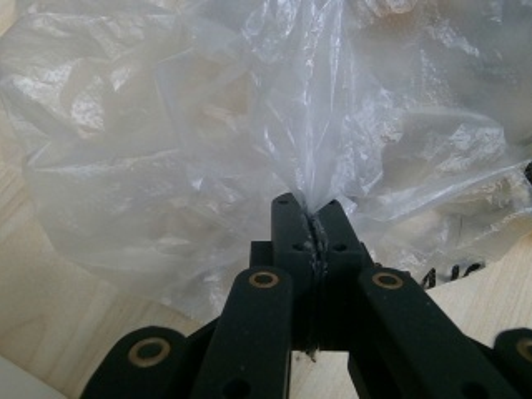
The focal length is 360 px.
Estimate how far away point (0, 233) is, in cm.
12.6
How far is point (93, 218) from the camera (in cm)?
10.2
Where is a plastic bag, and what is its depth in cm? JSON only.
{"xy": [236, 140], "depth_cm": 11.0}
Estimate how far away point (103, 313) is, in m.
0.124
